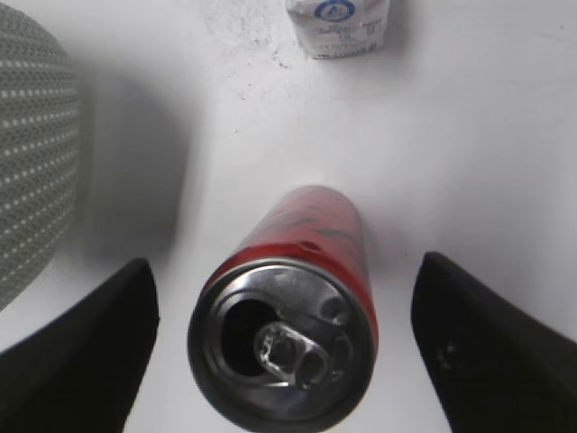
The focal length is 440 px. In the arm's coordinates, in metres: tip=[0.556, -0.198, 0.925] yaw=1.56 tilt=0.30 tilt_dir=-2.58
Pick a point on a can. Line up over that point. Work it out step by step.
Can: at (283, 333)
Where the gripper would land: (286, 293)
Offset right in the picture ≈ -0.001 m
Offset up in the picture ≈ -0.011 m
Picture right, in the arm's axes = (cos(yaw), sin(yaw)) = (cos(1.56), sin(1.56)) = (0.011, 1.000)
Picture up, in the arm's axes = (-sin(yaw), cos(yaw)) = (-1.000, 0.011)
Move = offset right × picture right + offset up × picture up = -0.001 × (0.011, 1.000) + (-0.011) × (-1.000, 0.011) = (0.011, -0.001) m
Goal = tip + move = (0.556, -0.198) + (0.011, -0.001) = (0.567, -0.199) m
Distance to move = √(0.011² + (-0.001)²) = 0.011 m
Lined up before moving (within 0.02 m)? 0.011 < 0.02, so yes
